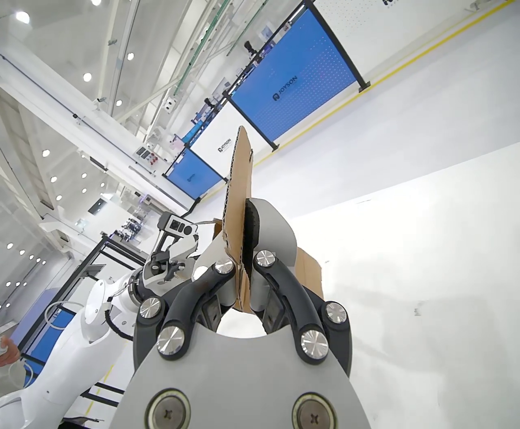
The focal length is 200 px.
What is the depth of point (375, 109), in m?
1.80
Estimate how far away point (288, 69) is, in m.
2.38
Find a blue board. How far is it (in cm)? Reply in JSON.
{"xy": [304, 70], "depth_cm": 233.0}
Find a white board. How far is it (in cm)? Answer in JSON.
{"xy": [213, 146], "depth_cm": 363.0}
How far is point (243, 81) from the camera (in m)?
2.66
